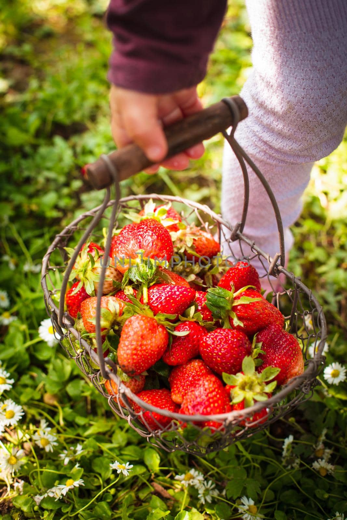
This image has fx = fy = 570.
From where the picture was taken, the ripe strawberry at <243, 309> is about 32 cm away.
The basket full of strawberries is approximately 16 cm in width.
A string stretched from the ripe strawberry at <243, 309> to the basket full of strawberries at <180, 319> would measure 4 cm.
The longest measurement of the ripe strawberry at <243, 309> is around 5 cm.
Relative to the camera, the basket full of strawberries sits at a depth of 32 cm.
